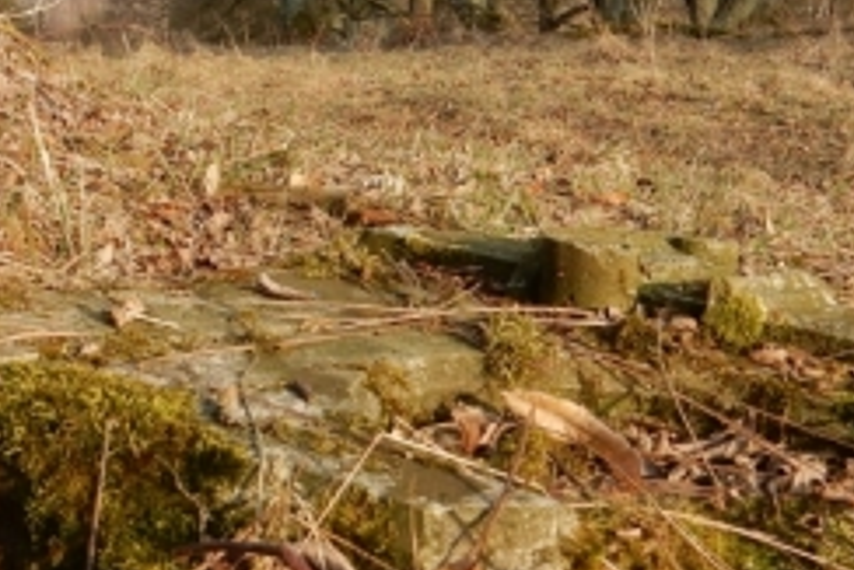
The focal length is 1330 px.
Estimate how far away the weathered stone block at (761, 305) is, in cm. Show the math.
Opposite edges: (701, 317), (834, 299)
Real size ≈ 25.3 cm
Size in pixels = √((834 − 701)² + (317 − 299)²) = 134 px
Depth = focal length × real size ÷ size in pixels = 1330 × 25.3 ÷ 134 = 251.1 cm
